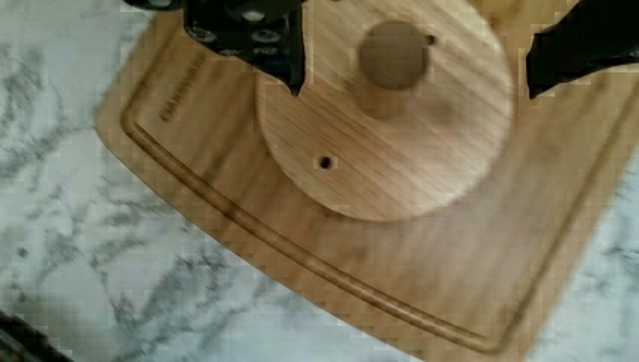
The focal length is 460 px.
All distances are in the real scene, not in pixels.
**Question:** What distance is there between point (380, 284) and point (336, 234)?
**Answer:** 3.9cm

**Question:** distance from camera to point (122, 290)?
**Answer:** 30.2cm

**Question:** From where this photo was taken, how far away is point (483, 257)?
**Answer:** 27.5cm

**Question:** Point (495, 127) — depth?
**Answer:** 25.7cm

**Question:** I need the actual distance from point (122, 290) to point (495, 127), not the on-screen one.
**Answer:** 25.0cm

